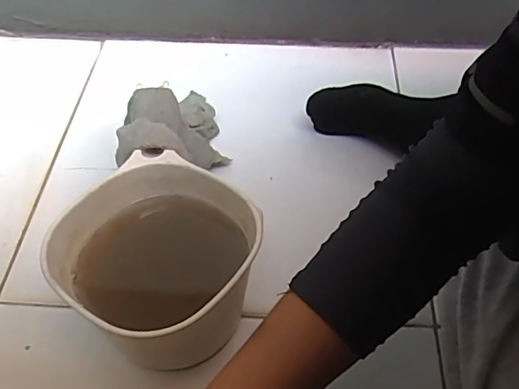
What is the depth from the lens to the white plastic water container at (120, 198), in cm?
40.9
